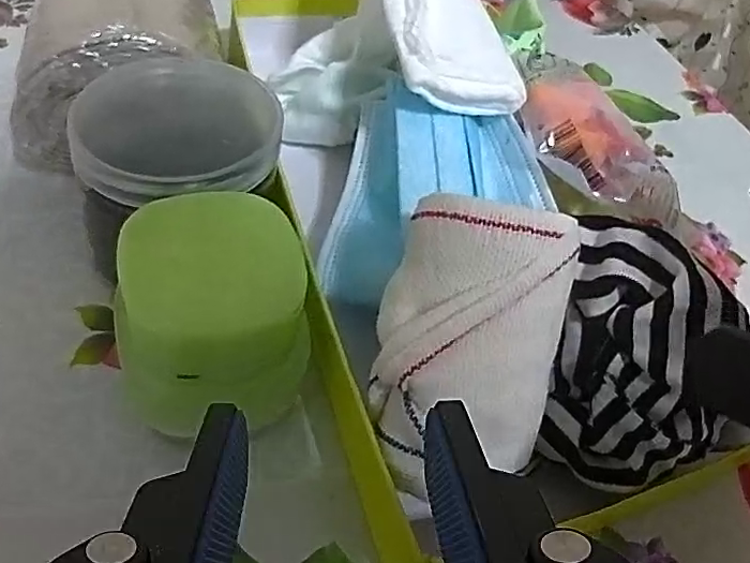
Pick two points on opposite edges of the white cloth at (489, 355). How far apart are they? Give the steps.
Real span ≈ 4.5 cm
Edge pixels: (377, 328), (551, 370)
Span in the image = √((551 − 377)² + (370 − 328)²) = 179 px
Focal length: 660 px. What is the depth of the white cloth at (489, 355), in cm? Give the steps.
Depth = focal length × real span / span in the image = 660 × 4.5 / 179 = 16.6 cm
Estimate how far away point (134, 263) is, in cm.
15.9
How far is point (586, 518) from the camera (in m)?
0.17
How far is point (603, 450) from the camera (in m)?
0.17
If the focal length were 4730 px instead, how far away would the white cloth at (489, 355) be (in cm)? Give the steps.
Depth = focal length × real span / span in the image = 4730 × 4.5 / 179 = 118.9 cm
